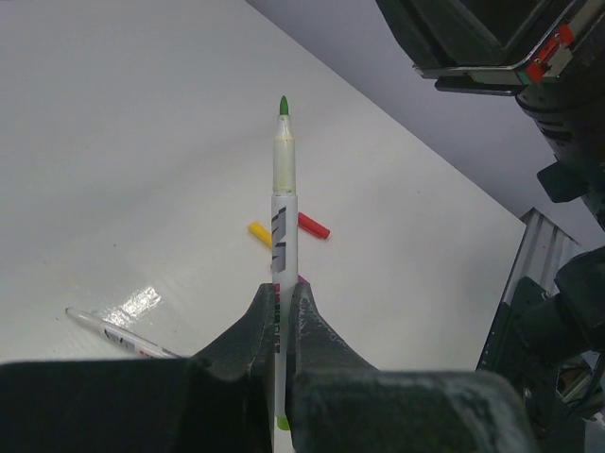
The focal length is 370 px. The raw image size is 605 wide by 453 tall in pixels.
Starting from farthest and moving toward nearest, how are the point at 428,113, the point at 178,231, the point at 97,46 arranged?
the point at 428,113 → the point at 97,46 → the point at 178,231

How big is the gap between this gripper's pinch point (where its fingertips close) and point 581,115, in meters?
0.155

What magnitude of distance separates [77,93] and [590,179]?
0.475m

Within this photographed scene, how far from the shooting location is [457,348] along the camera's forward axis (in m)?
0.391

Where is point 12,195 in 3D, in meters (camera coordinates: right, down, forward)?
(-0.248, -0.029, 0.305)

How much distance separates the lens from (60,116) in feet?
1.231

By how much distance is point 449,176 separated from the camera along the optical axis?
61.4cm

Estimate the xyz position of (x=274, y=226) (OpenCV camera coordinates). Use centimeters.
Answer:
(-1.2, -0.1, 13.8)

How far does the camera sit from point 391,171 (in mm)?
553

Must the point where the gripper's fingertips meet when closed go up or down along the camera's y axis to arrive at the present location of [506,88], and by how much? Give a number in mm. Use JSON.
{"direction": "up", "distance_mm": 78}

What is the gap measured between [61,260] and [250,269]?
15.4 centimetres

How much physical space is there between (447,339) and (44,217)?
40.3 centimetres

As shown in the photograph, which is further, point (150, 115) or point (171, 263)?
point (150, 115)

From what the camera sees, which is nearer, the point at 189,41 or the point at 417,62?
the point at 417,62

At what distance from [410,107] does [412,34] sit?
56.8 cm

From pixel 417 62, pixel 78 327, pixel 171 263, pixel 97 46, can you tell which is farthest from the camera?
pixel 97 46

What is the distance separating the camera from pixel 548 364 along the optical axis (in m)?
0.409

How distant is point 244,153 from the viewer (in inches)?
17.68

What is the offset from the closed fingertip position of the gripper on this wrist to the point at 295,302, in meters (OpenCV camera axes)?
(0.004, -0.001, -0.027)

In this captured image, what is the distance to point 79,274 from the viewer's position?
0.943ft

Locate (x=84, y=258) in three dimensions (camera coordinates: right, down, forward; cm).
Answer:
(-18.1, 2.3, 29.7)

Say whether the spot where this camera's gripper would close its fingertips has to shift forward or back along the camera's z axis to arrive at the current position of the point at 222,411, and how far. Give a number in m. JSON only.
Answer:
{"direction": "back", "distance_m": 0.100}

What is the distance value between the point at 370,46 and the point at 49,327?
0.646 metres

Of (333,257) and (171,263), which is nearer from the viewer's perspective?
(171,263)

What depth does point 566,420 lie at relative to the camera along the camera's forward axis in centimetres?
37.9

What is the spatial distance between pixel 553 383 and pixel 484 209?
0.281 meters

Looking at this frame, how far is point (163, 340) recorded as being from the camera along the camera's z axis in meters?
0.281
